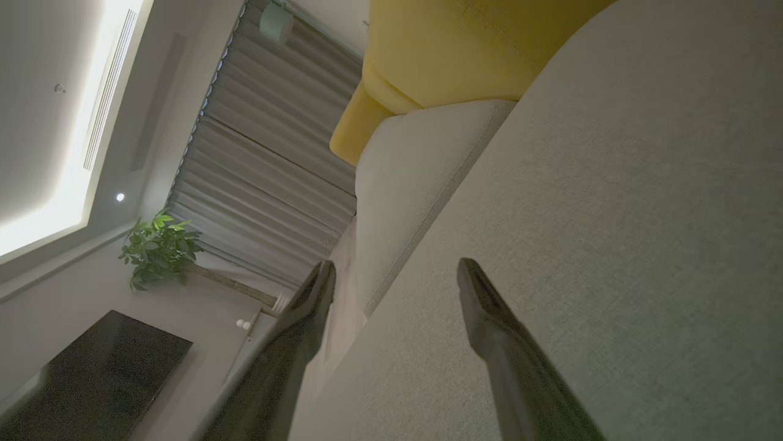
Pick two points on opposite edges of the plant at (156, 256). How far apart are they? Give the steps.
Actual span: about 73.4 cm
Opposite edges: (139, 290), (174, 223)
Span in pixels = sqrt((174 - 139)^2 + (290 - 223)^2) = 76 px
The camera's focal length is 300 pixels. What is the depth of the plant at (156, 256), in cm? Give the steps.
Distance = focal length * actual span / span in pixels = 300 * 73.4 / 76 = 289.7 cm
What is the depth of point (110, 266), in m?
2.897
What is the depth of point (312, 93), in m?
3.302
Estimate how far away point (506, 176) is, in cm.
31.2
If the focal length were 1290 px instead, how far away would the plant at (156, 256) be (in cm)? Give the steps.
Distance = focal length * actual span / span in pixels = 1290 * 73.4 / 76 = 1245.9 cm
